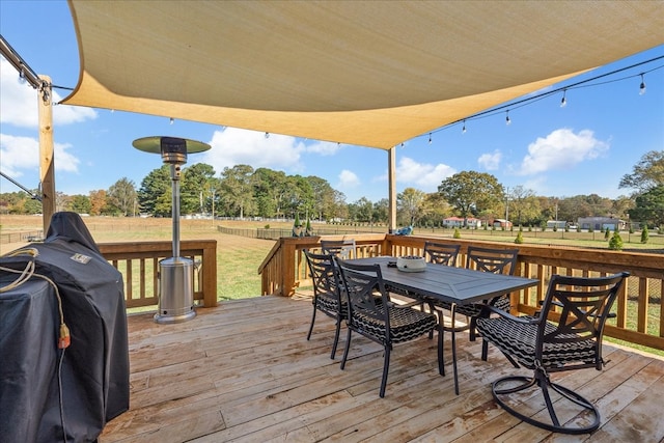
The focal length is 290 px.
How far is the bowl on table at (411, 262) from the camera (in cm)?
268.8
